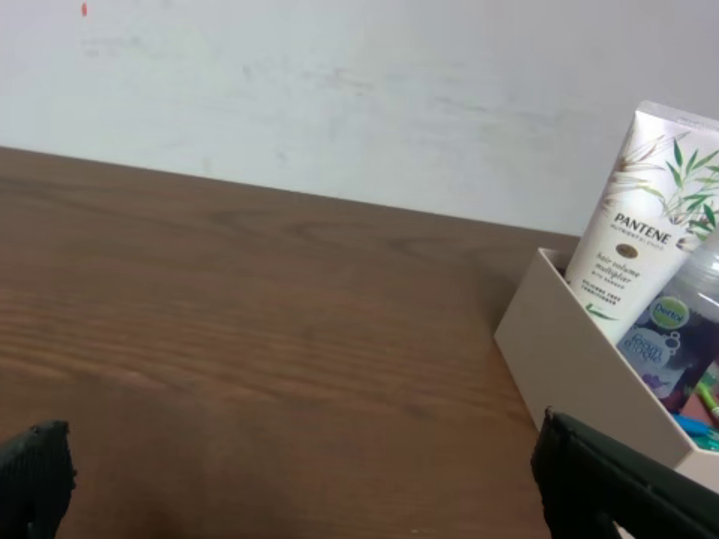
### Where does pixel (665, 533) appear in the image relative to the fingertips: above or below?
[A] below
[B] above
[A] below

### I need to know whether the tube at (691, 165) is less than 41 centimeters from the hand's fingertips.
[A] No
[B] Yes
[B] Yes

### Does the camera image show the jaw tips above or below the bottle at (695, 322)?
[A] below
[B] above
[A] below

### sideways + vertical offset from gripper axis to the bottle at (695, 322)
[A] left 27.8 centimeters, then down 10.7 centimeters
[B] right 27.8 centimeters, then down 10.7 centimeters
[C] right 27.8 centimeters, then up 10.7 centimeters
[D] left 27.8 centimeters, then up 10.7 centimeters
[B] right 27.8 centimeters, then down 10.7 centimeters

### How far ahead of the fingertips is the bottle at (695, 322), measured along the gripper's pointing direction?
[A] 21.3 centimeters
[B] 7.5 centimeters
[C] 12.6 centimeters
[A] 21.3 centimeters

